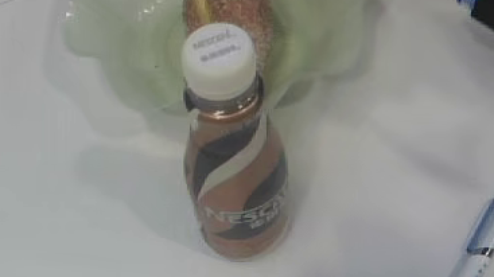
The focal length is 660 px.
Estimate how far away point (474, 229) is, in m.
0.400
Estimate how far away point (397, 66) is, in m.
0.470
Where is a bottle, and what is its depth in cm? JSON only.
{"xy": [233, 155], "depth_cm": 31.8}
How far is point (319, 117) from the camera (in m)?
0.455
